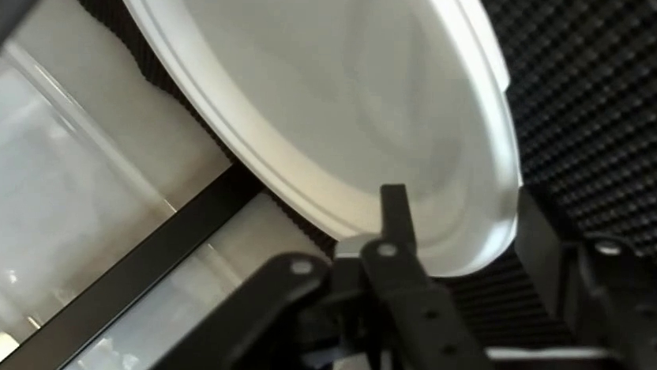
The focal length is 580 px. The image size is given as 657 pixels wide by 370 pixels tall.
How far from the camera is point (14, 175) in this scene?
1.207 ft

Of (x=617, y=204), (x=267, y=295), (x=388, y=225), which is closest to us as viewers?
(x=267, y=295)

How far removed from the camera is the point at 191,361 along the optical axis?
3.74 inches

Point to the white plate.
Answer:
[308,22]

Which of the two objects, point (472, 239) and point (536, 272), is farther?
point (472, 239)

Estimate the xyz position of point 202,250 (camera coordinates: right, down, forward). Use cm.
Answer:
(-8.1, 4.2, 38.2)

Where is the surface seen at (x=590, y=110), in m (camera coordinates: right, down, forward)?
(0.071, -0.020, 0.152)

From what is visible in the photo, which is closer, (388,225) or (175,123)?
(388,225)

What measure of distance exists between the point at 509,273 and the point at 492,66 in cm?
13.4

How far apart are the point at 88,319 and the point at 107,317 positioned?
11 millimetres

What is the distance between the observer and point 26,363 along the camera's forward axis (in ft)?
1.110

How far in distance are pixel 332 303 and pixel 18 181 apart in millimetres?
315

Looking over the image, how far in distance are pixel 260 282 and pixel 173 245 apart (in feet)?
0.878

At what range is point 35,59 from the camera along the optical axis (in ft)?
1.263

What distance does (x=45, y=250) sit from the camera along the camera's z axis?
0.364 m

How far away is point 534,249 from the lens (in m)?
0.148

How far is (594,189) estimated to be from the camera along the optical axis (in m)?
0.171

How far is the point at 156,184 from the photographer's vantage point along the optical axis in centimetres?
38.8
